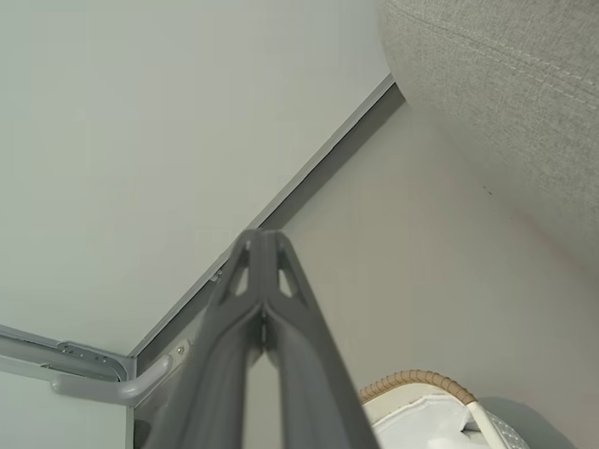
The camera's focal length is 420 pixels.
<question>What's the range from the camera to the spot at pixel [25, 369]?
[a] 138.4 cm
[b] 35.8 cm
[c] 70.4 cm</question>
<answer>[c] 70.4 cm</answer>
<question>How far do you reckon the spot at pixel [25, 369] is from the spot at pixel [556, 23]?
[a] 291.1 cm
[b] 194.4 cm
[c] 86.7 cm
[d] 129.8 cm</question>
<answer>[c] 86.7 cm</answer>
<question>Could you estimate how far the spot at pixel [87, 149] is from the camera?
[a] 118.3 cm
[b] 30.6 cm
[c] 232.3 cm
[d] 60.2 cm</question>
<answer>[d] 60.2 cm</answer>
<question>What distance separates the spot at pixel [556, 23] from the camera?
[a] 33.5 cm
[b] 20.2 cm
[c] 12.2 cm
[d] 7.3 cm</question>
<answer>[b] 20.2 cm</answer>
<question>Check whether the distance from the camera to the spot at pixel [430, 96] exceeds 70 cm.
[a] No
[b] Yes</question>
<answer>[a] No</answer>
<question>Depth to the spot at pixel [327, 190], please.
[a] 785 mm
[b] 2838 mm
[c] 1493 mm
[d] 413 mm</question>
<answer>[a] 785 mm</answer>
